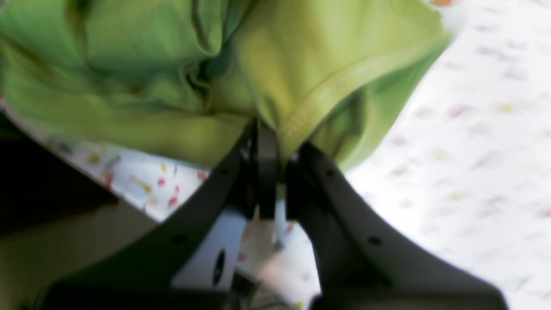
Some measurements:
[request] Straight-line distance, point [341, 245] to point [316, 211]? Give it in cm.
[reply] 1.8
[request] In this photo, does point [316, 211] lie less than 20 cm from the point the shot was taken from? True or false?
[reply] True
[request] From where this photo was taken, how far away is point [301, 273]? Give it in cm.
[reply] 21.9
[request] Seen from the camera, which is farther off, point [341, 245] or point [484, 228]?
[reply] point [484, 228]
[request] how far away is point [199, 178] from point [503, 171]
Give it in cm.
[reply] 25.5
[request] What depth does the camera see point [199, 178] at? Give it in cm.
[reply] 23.7
